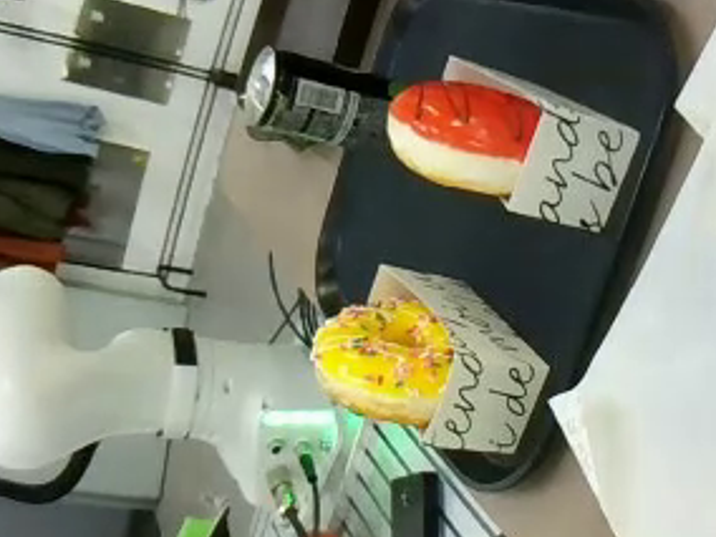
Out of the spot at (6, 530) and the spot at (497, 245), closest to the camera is the spot at (497, 245).
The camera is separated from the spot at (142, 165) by 3.99 m.
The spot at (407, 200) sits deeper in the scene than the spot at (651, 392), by 0.28 m.
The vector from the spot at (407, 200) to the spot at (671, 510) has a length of 0.34 m.
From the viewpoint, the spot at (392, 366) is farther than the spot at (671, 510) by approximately 0.13 m.
